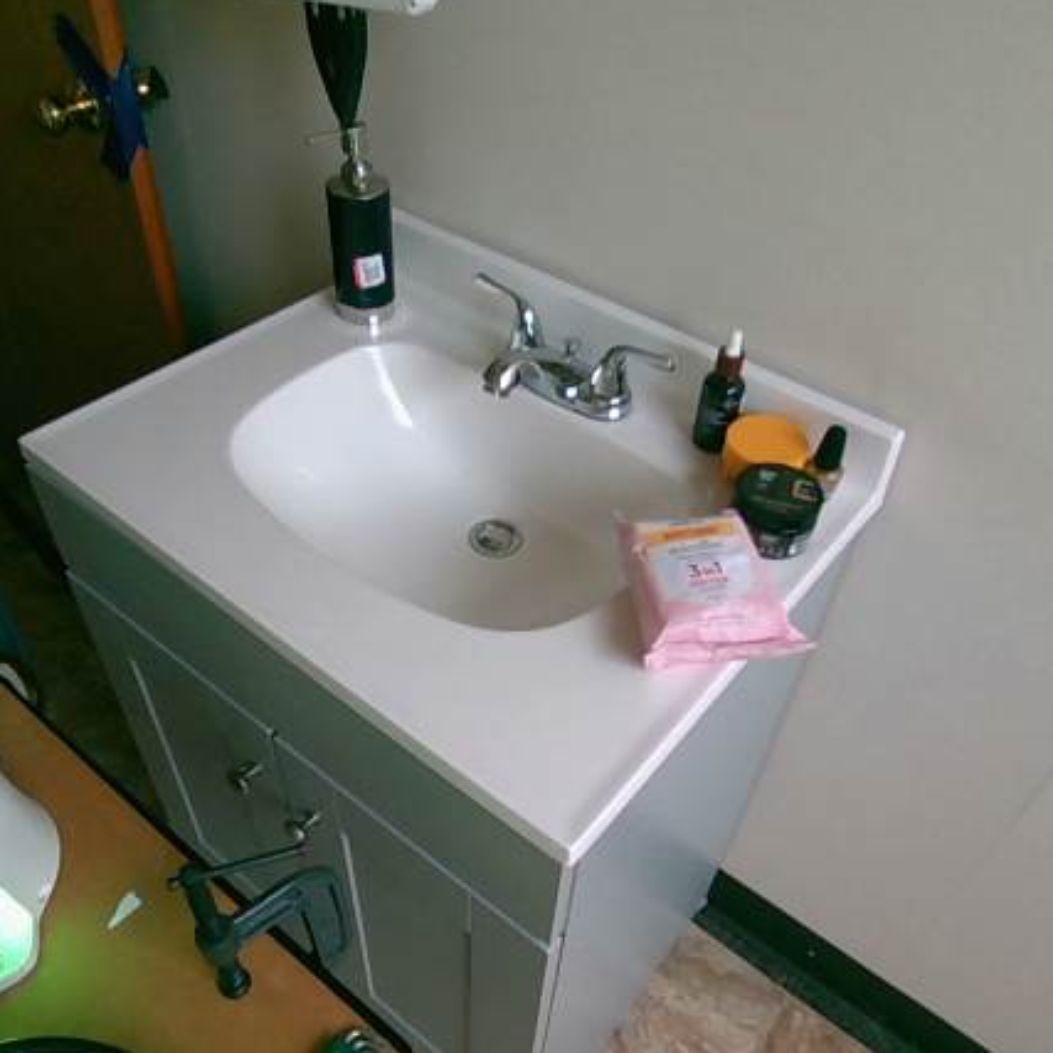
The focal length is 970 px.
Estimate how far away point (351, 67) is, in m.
0.843
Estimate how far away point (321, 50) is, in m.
0.841
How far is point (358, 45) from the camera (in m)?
0.837
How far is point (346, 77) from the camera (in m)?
0.844
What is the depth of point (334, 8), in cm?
81.3
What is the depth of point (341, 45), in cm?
82.8
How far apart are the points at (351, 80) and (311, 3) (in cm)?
6.4
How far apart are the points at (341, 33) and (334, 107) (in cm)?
6.3
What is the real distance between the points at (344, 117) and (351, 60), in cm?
4.7
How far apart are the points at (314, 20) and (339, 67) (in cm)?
4.0
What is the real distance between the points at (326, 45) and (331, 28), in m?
0.016
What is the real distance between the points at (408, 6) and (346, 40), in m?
0.080
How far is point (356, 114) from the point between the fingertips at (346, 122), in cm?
1.1
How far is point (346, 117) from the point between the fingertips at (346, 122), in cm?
1.4
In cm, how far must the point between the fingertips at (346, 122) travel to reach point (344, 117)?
1.5
